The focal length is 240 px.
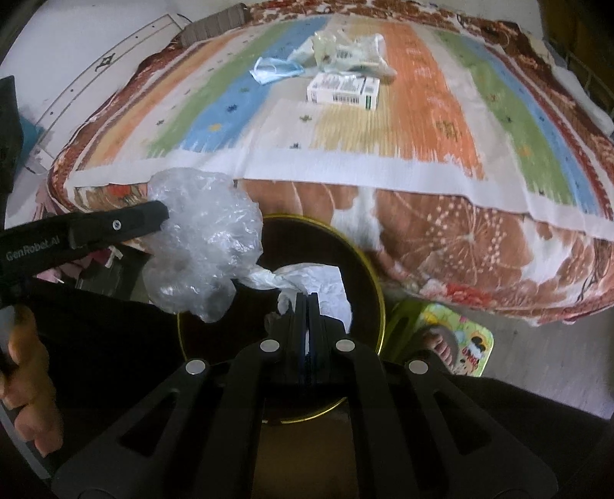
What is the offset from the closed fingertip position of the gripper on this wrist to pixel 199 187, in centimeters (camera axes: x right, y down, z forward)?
(-6.8, -7.2, 0.8)

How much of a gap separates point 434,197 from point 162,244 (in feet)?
0.809

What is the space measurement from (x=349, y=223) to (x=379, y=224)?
0.034 meters

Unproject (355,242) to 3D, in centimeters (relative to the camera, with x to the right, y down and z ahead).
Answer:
(6.0, -0.1, 27.5)

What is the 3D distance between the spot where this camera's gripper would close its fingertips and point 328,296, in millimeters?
20

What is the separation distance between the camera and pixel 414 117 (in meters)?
0.264

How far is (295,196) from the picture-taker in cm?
26.3

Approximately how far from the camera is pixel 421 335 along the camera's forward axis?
0.405m

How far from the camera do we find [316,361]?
0.074 m

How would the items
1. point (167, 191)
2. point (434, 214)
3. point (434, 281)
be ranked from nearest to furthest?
point (167, 191) → point (434, 214) → point (434, 281)

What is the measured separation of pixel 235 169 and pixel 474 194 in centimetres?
28.2

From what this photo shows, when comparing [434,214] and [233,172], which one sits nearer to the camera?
[434,214]

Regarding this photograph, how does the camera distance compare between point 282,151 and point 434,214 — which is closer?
point 434,214

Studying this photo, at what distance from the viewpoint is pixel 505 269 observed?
21.0 centimetres

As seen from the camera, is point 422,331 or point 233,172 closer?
point 233,172

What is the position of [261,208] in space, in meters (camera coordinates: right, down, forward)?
(-0.053, -0.043, 0.287)

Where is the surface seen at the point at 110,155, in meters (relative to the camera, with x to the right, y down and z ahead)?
(-0.448, -0.203, 0.379)

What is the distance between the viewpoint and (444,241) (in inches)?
9.05

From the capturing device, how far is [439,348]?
363mm

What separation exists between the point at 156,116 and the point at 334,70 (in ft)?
1.301

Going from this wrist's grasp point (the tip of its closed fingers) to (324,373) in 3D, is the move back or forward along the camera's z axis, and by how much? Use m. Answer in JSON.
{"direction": "back", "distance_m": 0.060}

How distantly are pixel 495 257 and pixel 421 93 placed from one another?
0.903 ft

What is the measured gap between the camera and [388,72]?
0.295 metres

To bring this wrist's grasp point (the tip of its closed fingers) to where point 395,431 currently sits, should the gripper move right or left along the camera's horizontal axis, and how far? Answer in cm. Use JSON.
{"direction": "right", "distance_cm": 2.1}

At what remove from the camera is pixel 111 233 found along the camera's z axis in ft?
0.302

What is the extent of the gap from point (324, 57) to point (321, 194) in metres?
0.300

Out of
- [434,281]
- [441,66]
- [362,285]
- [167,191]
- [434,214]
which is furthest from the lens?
[441,66]
